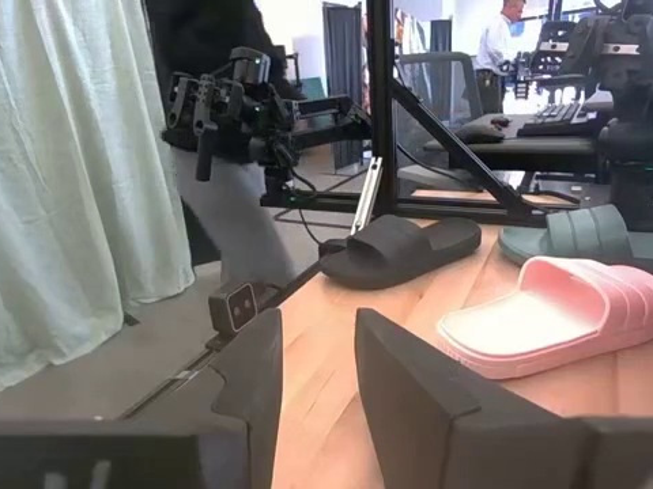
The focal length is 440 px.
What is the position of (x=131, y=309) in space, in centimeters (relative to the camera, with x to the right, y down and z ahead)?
(-106.5, 35.3, 229.8)

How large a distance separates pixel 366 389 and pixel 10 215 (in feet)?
6.633

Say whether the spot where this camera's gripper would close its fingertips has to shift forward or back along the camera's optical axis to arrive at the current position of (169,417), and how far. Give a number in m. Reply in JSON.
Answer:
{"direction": "back", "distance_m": 0.055}

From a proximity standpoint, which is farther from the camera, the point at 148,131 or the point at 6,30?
the point at 148,131

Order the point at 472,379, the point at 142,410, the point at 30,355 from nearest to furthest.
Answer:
1. the point at 472,379
2. the point at 142,410
3. the point at 30,355

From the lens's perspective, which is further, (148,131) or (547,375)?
(148,131)

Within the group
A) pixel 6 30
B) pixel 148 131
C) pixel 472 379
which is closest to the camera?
pixel 472 379

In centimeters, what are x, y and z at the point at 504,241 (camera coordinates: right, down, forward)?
(23.6, -0.4, 61.9)

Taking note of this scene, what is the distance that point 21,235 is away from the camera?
1.698 meters

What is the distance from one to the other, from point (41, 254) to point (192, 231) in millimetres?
973

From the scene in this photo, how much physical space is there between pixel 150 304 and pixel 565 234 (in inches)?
88.39

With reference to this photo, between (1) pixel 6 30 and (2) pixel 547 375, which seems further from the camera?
(1) pixel 6 30

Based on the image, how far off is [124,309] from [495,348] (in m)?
2.281

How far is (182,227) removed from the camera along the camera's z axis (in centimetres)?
251.0

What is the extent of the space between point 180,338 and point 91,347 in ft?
1.423

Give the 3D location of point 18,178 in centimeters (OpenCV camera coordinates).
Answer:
(-126.6, -27.2, 168.0)

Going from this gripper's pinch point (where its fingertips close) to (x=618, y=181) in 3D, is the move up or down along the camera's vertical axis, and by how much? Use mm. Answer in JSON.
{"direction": "up", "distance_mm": 107}

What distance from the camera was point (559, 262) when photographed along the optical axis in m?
0.446

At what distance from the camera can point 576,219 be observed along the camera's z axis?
55.4 cm

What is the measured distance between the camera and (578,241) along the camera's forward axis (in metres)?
0.534

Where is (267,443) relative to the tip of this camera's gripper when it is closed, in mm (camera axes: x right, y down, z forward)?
(-9, 14, -37)

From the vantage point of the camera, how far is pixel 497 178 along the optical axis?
2.384 feet

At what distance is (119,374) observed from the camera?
5.843 ft

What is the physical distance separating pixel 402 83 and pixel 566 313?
472 millimetres

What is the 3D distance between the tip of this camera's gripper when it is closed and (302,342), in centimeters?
35.7

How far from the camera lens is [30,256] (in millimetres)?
1734

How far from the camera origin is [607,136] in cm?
63.0
